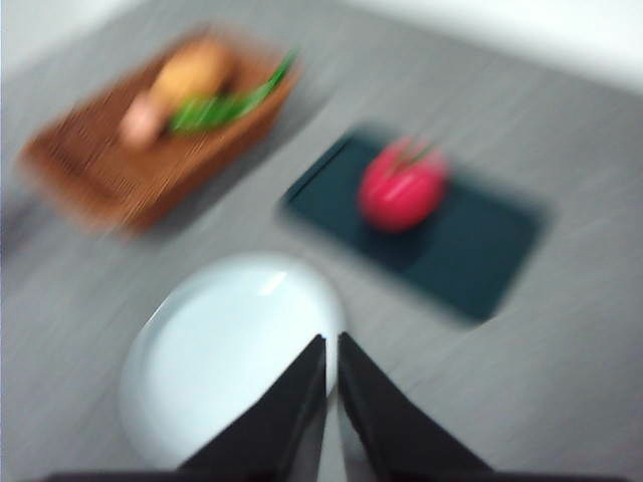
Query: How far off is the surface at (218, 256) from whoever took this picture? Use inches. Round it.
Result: About 19 inches
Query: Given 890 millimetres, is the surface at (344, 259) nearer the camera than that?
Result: Yes
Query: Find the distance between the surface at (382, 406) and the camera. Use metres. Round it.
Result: About 0.08 metres
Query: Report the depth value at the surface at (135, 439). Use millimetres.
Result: About 383 millimetres
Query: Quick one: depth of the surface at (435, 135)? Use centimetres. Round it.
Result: About 59 centimetres
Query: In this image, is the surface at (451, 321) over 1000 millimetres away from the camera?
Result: No
